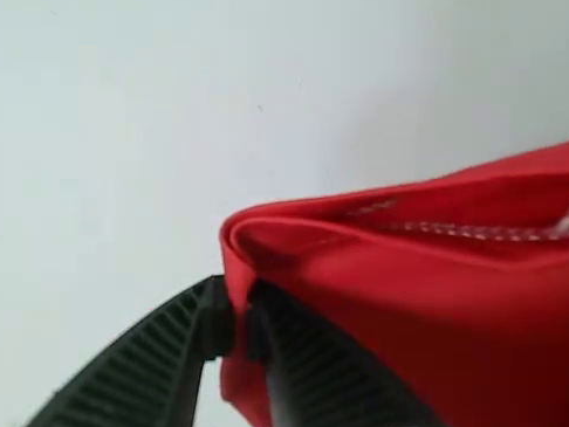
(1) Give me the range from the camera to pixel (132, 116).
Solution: around 0.241 m
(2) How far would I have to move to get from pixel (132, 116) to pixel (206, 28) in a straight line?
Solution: around 0.052 m
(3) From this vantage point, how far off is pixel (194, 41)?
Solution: around 0.233 m
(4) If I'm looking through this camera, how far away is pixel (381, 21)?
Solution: around 0.234 m
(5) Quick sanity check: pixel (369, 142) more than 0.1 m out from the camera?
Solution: yep
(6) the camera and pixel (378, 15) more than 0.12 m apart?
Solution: yep
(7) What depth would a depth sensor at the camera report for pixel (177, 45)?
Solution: around 0.233 m
